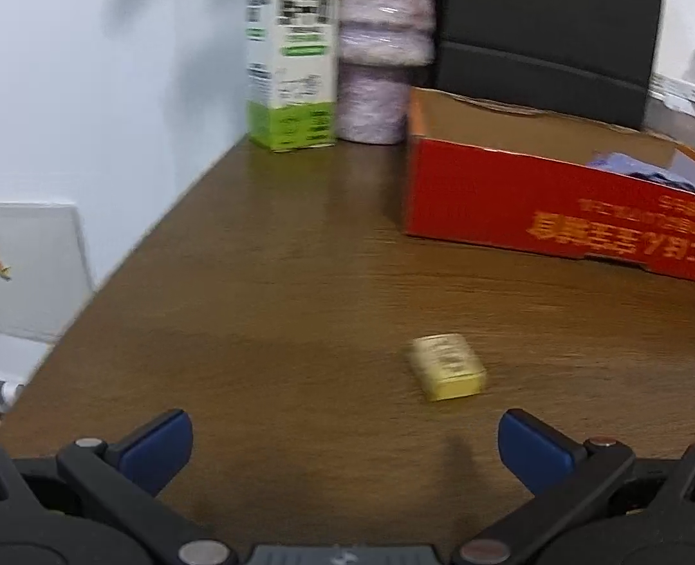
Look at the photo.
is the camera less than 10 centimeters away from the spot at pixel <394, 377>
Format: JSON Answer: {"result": false}
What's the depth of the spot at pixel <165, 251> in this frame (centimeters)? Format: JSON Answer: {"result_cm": 30}
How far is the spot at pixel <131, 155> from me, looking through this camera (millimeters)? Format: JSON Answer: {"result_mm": 677}
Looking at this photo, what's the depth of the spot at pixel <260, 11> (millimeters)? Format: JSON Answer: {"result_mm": 420}
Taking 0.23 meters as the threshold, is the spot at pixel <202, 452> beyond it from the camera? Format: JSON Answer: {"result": false}
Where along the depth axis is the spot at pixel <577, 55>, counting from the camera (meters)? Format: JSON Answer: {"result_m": 0.45}
